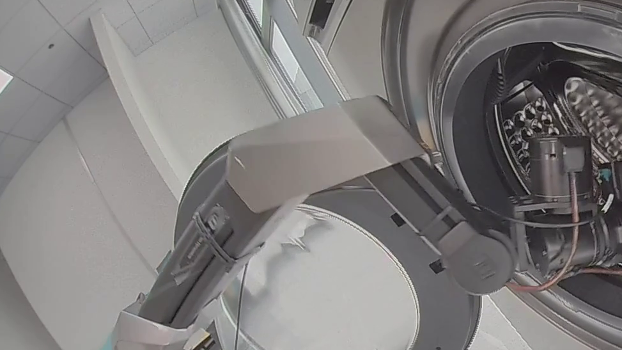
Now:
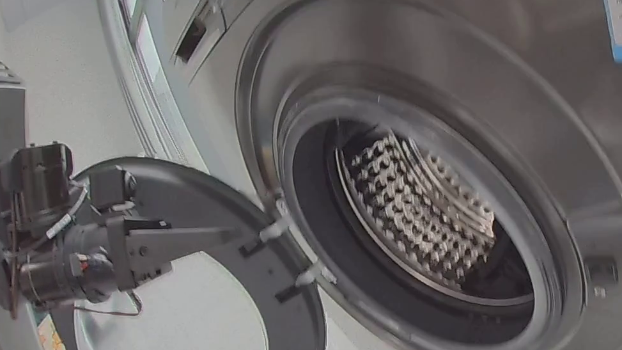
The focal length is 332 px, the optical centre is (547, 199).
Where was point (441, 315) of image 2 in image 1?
[611, 289]
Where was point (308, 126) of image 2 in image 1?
[475, 63]
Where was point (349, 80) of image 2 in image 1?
out of view
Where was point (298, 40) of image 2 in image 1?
out of view
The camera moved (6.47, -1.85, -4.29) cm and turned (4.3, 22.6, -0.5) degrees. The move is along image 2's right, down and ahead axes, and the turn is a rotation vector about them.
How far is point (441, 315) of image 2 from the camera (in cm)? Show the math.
Same point in image 1: (611, 289)
Lens distortion: too large to triangulate
Estimated depth ≈ 42.7 cm
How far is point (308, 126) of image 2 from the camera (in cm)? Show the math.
Same point in image 1: (475, 63)
Lens distortion: too large to triangulate
Estimated depth ≈ 23.6 cm
